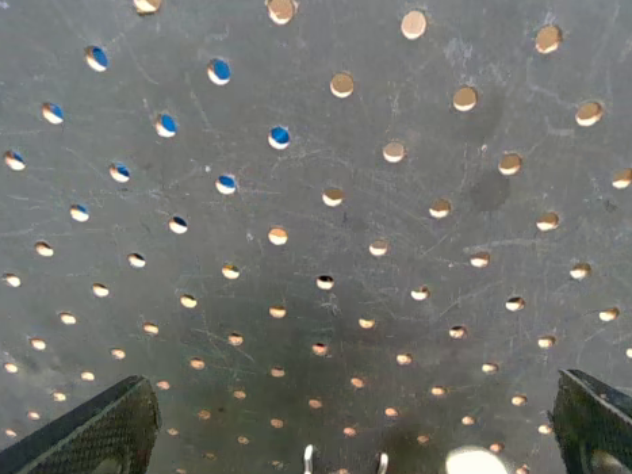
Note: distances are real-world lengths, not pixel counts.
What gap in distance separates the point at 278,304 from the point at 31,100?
0.258 feet

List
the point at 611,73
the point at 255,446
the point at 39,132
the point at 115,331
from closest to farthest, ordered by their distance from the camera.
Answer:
the point at 611,73 < the point at 39,132 < the point at 115,331 < the point at 255,446

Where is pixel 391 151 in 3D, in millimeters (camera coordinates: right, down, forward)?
(18, -20, 100)

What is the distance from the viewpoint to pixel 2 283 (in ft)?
0.459

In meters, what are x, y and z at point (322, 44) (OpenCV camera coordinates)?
(0.002, -0.040, 0.091)

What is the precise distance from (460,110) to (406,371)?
0.082 metres

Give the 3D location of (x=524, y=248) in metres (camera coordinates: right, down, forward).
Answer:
(0.053, 0.003, 0.108)

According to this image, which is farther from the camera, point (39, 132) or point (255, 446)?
point (255, 446)

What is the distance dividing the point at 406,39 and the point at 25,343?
0.155m

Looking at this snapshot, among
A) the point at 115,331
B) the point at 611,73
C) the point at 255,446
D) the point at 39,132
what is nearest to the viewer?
the point at 611,73

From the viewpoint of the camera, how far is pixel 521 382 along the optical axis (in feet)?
0.439

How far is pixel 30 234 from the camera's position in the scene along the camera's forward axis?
5.03 inches

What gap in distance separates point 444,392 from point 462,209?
6.8cm

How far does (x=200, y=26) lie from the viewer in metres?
0.092

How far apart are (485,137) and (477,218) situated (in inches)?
0.80

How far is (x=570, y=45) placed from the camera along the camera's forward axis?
0.083 meters

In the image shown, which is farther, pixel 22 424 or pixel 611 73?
pixel 22 424

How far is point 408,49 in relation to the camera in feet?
0.291

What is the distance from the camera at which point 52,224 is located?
0.410 feet

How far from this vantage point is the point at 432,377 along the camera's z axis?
137mm

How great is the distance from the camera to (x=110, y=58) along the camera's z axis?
0.318 ft

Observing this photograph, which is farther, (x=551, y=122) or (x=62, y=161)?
(x=62, y=161)

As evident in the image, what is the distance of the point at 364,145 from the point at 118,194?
65mm
